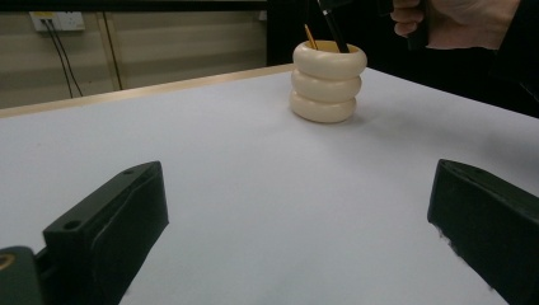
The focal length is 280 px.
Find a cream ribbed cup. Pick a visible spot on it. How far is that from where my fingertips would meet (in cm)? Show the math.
Where the fingertips would meet: at (294, 168), depth ≈ 11.2 cm
Cream ribbed cup: at (326, 79), depth ≈ 36.2 cm
Ahead = object depth − fingertip depth = 36.2 − 11.2 = 25.0 cm
Right of the fingertips ≈ 6.5 cm
Down from the fingertips ≈ -10.2 cm
Straight-line distance = √(ahead² + right² + down²) = √(25.0² + 6.5² + (-10.2)²) = 27.8 cm
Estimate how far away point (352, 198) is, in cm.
26.4
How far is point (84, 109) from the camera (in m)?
0.381
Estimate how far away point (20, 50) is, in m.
1.110
